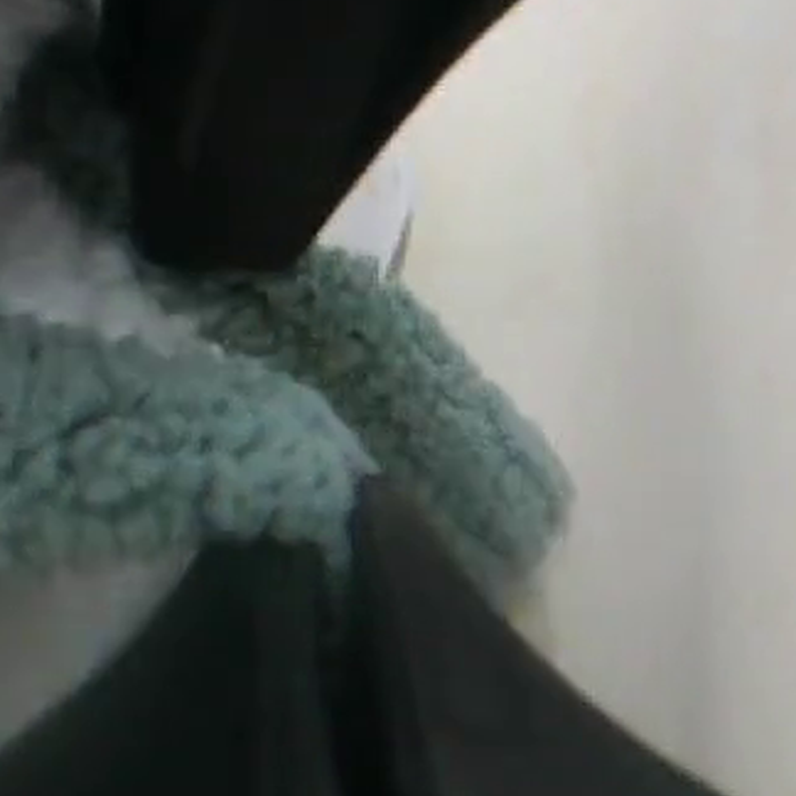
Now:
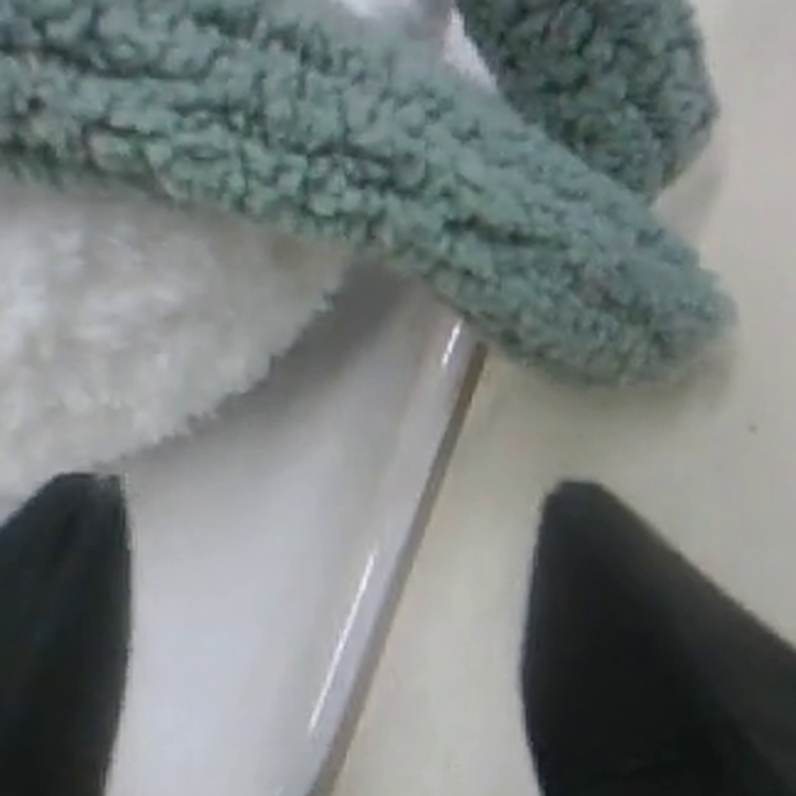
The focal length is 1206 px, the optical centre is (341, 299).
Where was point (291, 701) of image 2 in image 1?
out of view
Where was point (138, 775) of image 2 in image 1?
out of view
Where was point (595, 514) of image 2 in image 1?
on the gripper
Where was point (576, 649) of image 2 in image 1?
on the gripper
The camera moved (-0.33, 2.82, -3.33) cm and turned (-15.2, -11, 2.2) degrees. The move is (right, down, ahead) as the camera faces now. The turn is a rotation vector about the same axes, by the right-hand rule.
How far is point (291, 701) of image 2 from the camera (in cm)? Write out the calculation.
Same point in image 1: out of view, so can't triangulate
Depth by eye ~ 19.4 cm
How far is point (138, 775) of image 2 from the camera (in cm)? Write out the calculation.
Same point in image 1: out of view, so can't triangulate
Depth by eye ~ 19.2 cm
